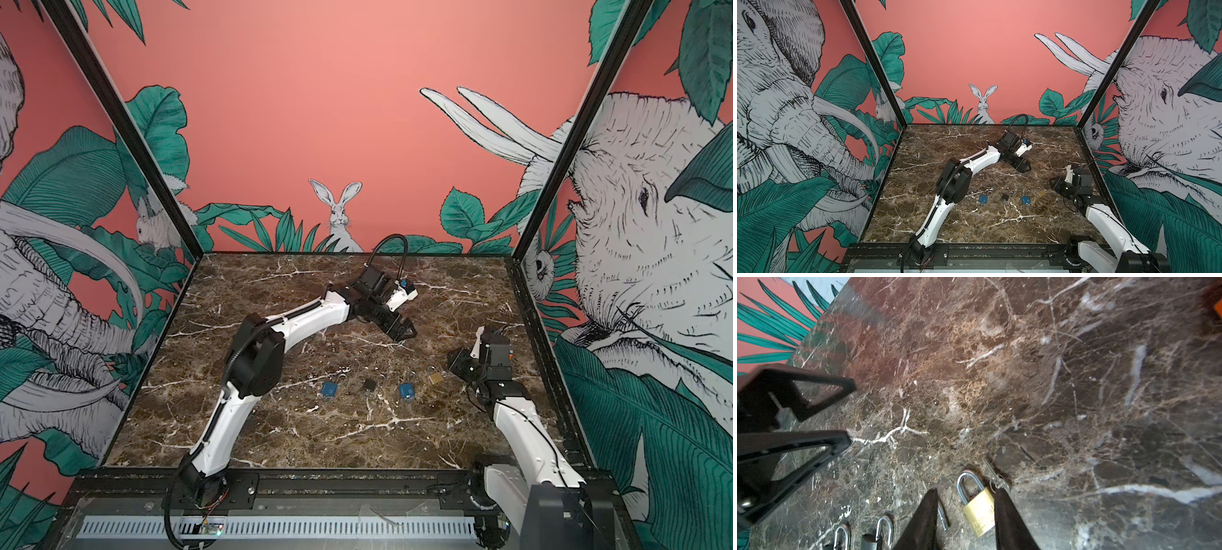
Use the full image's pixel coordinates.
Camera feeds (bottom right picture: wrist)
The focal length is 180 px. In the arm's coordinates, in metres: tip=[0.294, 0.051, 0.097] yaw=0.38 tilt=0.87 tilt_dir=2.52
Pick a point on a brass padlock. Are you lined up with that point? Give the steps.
Brass padlock: at (977, 509)
Where the gripper would land if lowered vertically: (1012, 473)
Gap right in the picture ~ -0.032 m
Gap up in the picture ~ -0.031 m
Picture right, in the arm's axes = (cos(yaw), sin(yaw)) = (cos(0.38), sin(0.38)) = (0.929, 0.371)
Picture up, in the arm's axes = (-sin(yaw), cos(yaw)) = (-0.371, 0.929)
Move = gap right * picture right + gap up * picture up = -0.032 * (0.929, 0.371) + (-0.031) * (-0.371, 0.929) = (-0.018, -0.041) m
Goal = tip + move = (0.294, 0.051) + (-0.018, -0.041) = (0.276, 0.010) m
Length of the move = sqrt((-0.018)**2 + (-0.041)**2) = 0.045 m
Lined up (within 0.02 m)? 0.045 >= 0.02, so no
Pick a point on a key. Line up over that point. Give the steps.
Key: at (988, 468)
Where the gripper would land if lowered vertically: (1012, 473)
Gap right in the picture ~ -0.023 m
Gap up in the picture ~ 0.002 m
Picture right, in the arm's axes = (cos(yaw), sin(yaw)) = (cos(0.38), sin(0.38)) = (0.929, 0.371)
Picture up, in the arm's axes = (-sin(yaw), cos(yaw)) = (-0.371, 0.929)
Move = gap right * picture right + gap up * picture up = -0.023 * (0.929, 0.371) + 0.002 * (-0.371, 0.929) = (-0.022, -0.007) m
Goal = tip + move = (0.294, 0.051) + (-0.022, -0.007) = (0.272, 0.044) m
Length of the move = sqrt((-0.022)**2 + (-0.007)**2) = 0.023 m
Lined up to begin with (within 0.02 m)? 0.023 >= 0.02, so no
